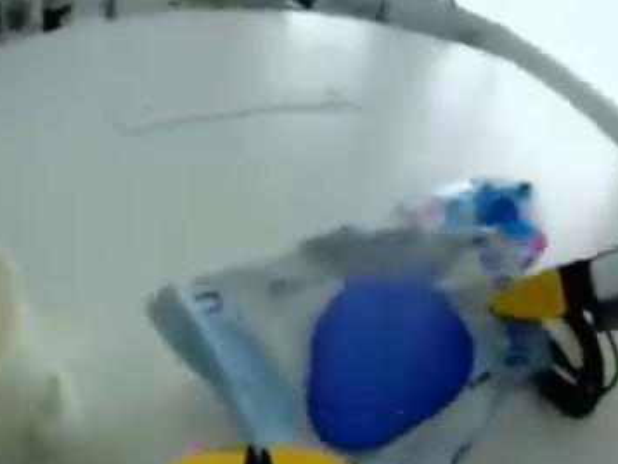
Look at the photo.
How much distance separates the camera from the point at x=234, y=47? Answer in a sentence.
The depth of the point at x=234, y=47 is 53.9 cm.
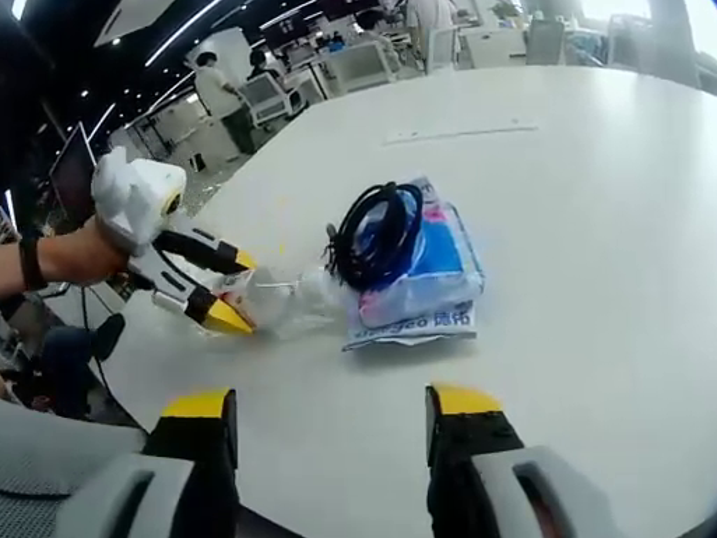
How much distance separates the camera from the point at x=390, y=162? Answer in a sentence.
The depth of the point at x=390, y=162 is 45.7 cm.
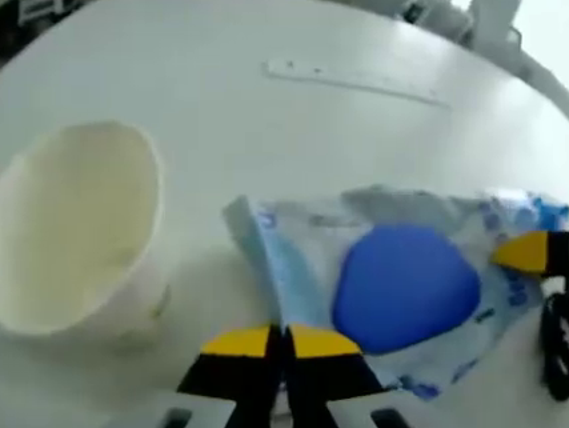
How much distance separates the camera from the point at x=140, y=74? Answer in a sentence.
The depth of the point at x=140, y=74 is 25.0 cm.
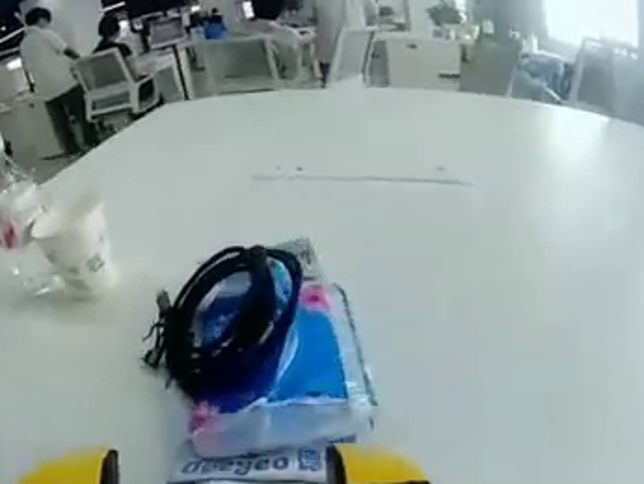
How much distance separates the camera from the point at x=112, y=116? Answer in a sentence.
The depth of the point at x=112, y=116 is 260.8 cm.
